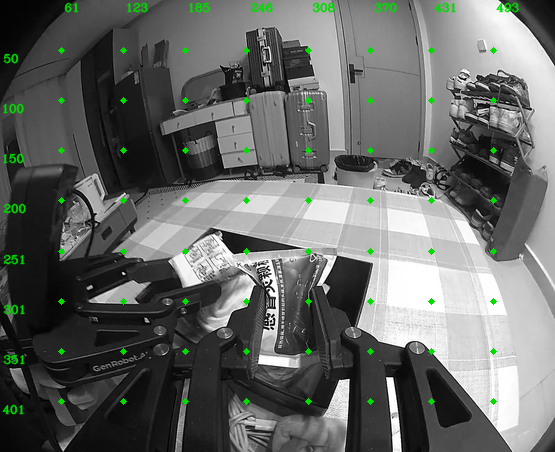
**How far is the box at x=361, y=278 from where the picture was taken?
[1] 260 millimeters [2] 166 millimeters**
2

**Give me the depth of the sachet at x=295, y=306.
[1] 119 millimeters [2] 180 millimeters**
1

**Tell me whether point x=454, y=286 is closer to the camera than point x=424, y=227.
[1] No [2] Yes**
2

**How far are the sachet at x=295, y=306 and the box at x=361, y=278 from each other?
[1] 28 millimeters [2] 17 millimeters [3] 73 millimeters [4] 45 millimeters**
3

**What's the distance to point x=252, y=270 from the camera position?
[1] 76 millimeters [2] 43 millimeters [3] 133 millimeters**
3

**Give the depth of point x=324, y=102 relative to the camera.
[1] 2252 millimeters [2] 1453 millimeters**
2

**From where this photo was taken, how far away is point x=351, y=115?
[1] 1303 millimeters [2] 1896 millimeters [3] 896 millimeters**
2

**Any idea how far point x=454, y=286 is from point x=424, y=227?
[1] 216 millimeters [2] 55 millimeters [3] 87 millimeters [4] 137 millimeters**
4

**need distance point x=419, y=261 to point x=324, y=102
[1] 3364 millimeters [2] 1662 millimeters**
2

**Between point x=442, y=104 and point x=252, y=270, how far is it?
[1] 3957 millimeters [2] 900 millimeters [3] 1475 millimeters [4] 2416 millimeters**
4

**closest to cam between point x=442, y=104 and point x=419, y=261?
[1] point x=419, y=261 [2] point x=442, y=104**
1

